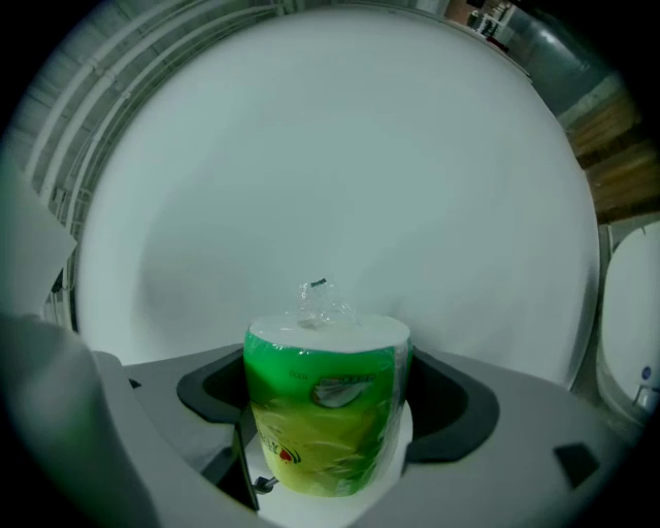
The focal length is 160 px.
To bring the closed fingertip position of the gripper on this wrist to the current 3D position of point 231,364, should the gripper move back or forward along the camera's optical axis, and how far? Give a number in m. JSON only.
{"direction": "back", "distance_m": 0.049}

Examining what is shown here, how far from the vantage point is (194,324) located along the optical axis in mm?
144

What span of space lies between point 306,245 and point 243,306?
0.293 ft

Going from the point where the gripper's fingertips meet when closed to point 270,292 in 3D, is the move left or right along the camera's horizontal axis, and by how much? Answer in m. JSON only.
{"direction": "left", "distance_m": 0.051}

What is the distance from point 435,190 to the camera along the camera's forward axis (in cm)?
13.2

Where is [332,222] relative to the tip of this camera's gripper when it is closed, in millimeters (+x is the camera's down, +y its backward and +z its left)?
(-92, -32, -8)

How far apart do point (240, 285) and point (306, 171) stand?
13.1 centimetres

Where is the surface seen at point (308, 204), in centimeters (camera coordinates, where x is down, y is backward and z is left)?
(-5.6, -13.9, 2.1)

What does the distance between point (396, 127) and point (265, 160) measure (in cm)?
15.1

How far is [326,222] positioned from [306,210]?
0.02 metres

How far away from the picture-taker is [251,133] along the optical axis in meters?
0.14

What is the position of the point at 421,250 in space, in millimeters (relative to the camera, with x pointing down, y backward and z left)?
(-14, -133, -84)

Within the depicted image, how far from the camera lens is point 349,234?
0.14 metres

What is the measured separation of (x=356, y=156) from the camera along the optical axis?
0.449 ft

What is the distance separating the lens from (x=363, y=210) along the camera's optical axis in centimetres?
13.7

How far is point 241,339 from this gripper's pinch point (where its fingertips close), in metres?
0.10

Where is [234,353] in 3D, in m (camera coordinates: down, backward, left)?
(0.046, -0.066, 0.050)

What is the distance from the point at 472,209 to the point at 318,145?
180 mm

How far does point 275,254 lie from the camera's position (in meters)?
0.14

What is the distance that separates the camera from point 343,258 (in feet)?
0.45

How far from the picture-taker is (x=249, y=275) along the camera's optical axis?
5.62 inches

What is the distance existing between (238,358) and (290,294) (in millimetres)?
80
